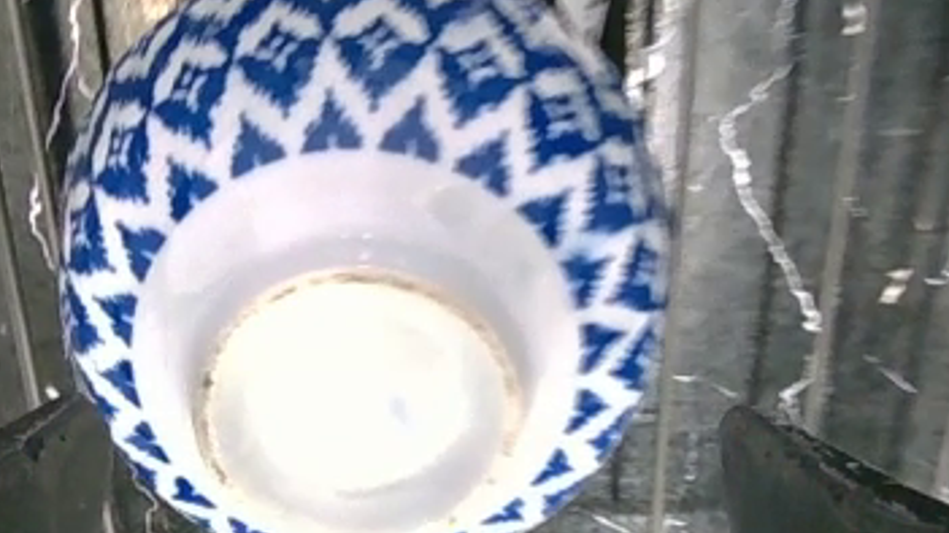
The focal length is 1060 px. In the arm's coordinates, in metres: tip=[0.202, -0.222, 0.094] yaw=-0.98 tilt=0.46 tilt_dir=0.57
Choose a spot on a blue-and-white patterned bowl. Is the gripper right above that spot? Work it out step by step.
Blue-and-white patterned bowl: at (363, 282)
Going straight down, the gripper lands at: (417, 416)
Error right in the image: about -0.008 m
Error up in the image: about 0.021 m
Image right, in the arm's axes = (cos(yaw), sin(yaw)) = (cos(-0.98), sin(-0.98)) = (0.557, -0.830)
Image up, in the arm's axes = (-sin(yaw), cos(yaw)) = (0.830, 0.557)
Move = error right * image right + error up * image up = -0.008 * (0.557, -0.830) + 0.021 * (0.830, 0.557) = (0.013, 0.018) m
Goal = tip + move = (0.202, -0.222) + (0.013, 0.018) = (0.215, -0.204) m
Length of the move = sqrt(0.013^2 + 0.018^2) = 0.022 m
Lined up (within 0.02 m)? 0.022 >= 0.02, so no
